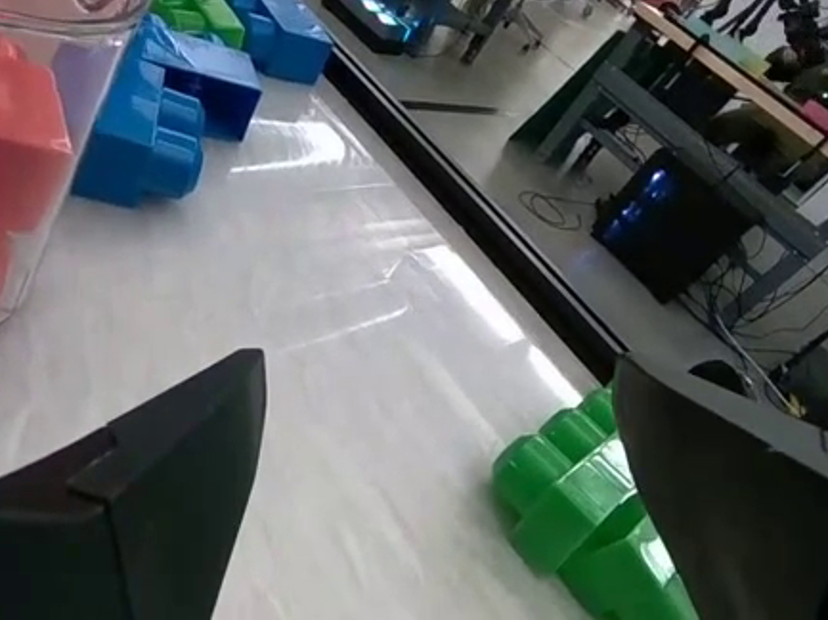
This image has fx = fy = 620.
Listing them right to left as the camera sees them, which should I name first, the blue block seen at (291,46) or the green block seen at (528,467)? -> the green block
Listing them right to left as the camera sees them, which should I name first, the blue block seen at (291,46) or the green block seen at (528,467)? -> the green block
